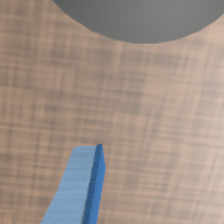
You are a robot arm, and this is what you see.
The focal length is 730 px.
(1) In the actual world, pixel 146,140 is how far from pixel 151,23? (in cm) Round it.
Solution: 11 cm
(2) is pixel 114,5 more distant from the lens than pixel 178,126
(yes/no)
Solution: no
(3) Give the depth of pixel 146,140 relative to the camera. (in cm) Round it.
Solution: 29 cm
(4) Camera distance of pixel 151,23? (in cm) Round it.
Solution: 18 cm
